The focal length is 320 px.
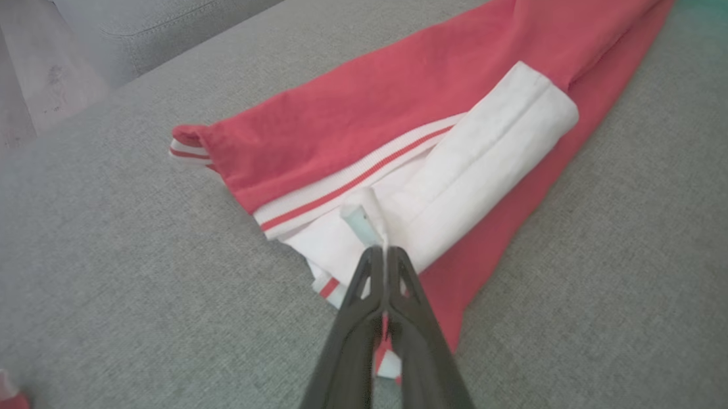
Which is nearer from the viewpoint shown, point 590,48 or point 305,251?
point 305,251

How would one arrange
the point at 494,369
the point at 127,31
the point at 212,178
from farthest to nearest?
the point at 127,31, the point at 212,178, the point at 494,369

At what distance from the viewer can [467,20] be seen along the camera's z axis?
0.707 ft

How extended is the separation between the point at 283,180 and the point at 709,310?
0.210 metres

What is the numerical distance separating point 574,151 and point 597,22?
106 millimetres

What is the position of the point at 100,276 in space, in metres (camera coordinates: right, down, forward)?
(-0.132, 0.036, 0.162)

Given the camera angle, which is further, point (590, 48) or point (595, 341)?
point (590, 48)

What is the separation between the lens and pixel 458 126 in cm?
15.0

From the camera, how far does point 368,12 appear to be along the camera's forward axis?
0.282 m

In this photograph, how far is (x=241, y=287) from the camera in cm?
14.8

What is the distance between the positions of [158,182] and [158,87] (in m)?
0.119

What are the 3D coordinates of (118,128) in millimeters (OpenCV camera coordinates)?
(-176, -54, 240)

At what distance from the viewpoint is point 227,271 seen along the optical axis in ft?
0.505

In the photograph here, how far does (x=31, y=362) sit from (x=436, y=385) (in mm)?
188

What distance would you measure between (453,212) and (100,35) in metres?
0.579

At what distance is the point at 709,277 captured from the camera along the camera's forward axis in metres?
0.137

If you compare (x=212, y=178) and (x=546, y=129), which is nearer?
(x=546, y=129)

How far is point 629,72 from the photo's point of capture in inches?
7.99

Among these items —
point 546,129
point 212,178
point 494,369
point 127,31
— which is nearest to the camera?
point 494,369

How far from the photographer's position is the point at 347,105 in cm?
18.0

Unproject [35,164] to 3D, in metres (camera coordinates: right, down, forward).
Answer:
(-0.237, -0.029, 0.237)

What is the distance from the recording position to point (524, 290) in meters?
0.137

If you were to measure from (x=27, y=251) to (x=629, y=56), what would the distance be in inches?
15.40
